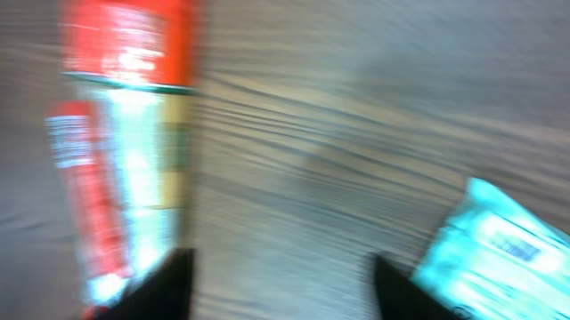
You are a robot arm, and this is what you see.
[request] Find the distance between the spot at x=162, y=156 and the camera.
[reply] I'd say 19 centimeters.
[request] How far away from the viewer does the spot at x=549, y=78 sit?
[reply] Maybe 14 centimeters.
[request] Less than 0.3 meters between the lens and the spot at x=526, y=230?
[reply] Yep.
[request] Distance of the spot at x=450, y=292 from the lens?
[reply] Somewhere near 16 centimeters.
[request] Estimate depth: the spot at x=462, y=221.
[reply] It's 16 centimeters away.
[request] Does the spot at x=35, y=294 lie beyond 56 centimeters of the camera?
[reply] Nope.
